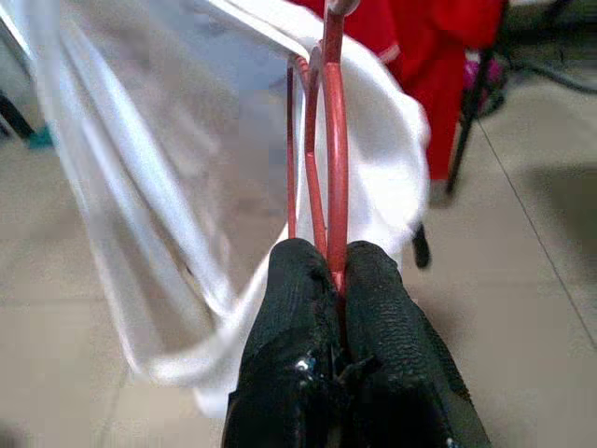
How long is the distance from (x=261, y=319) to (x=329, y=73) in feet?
0.20

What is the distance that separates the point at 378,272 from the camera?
0.08 m

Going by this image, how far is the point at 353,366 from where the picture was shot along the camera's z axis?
62 millimetres

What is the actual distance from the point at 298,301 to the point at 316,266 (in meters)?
0.01

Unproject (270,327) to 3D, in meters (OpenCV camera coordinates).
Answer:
(-0.005, 0.019, 0.064)

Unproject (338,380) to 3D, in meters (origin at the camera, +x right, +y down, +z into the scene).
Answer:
(0.007, 0.026, 0.060)

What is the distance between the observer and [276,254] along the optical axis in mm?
85

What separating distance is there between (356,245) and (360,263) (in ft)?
0.04

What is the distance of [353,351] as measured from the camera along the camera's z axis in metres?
0.07

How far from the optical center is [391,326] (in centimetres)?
6.4

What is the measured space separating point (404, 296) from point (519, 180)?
3.985ft

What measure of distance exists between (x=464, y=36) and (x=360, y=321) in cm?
68.7

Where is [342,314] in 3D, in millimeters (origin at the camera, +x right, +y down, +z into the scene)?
(9, 19, 74)

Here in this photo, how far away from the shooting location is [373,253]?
86 mm

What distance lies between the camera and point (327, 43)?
0.305 feet

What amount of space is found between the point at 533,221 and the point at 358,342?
1125 mm

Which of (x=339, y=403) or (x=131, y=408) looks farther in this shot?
(x=131, y=408)

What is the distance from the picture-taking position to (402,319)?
0.07m

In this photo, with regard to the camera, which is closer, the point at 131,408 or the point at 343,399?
the point at 343,399

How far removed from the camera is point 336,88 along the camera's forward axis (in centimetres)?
9.1
